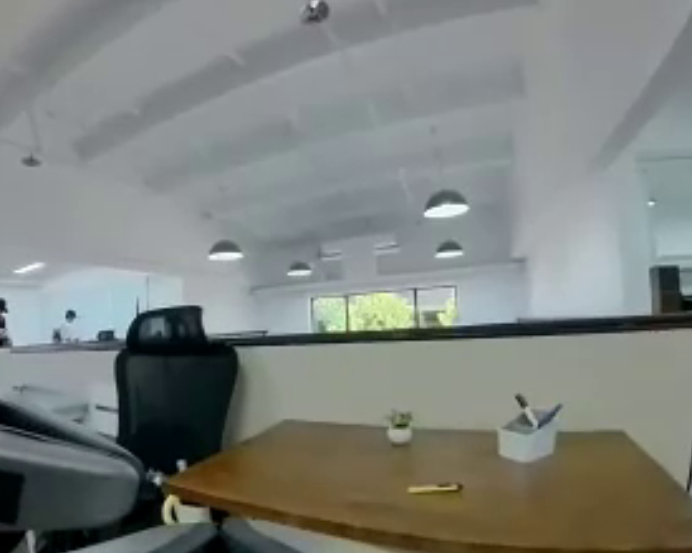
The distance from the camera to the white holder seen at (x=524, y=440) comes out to 2.6 feet.
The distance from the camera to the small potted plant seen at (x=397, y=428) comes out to 3.1 feet.
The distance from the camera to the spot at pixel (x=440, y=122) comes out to 16.1 feet.
